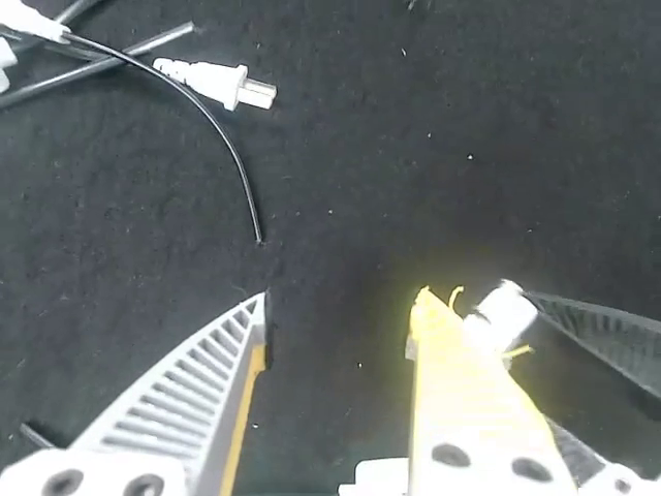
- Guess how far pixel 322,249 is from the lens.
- around 210 millimetres
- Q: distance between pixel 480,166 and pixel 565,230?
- around 50 millimetres
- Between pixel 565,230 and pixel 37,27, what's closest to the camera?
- pixel 37,27
